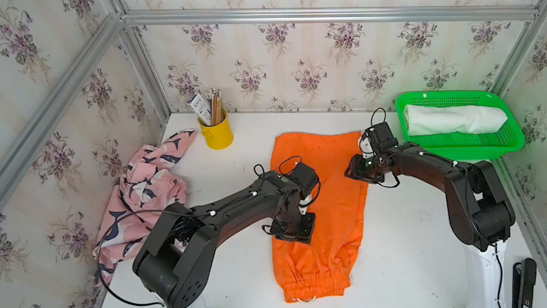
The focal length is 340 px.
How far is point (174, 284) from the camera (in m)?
0.457
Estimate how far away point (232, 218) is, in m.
0.521
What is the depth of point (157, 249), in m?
0.473
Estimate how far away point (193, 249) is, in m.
0.456
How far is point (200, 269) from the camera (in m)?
0.458
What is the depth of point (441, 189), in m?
0.638
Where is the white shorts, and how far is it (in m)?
(418, 120), 1.127 m
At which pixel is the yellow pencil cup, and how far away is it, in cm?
(219, 136), 106.5 cm
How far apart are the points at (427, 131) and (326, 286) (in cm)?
61.3
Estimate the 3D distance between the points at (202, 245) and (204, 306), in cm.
19.6
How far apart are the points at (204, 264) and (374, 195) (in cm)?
63.2
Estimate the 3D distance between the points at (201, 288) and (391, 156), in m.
0.483
